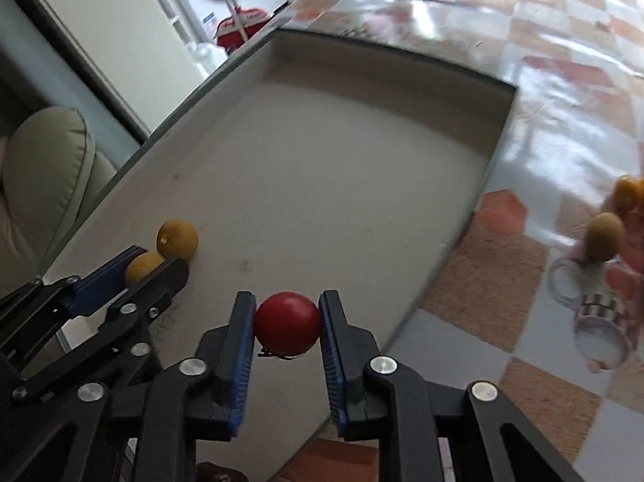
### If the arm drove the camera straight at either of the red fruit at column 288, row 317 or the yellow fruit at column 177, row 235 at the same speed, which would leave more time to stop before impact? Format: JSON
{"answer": "the yellow fruit"}

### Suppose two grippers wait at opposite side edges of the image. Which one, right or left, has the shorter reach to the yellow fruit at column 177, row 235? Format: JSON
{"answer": "left"}

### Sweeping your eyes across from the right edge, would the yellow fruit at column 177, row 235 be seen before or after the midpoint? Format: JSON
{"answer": "after"}

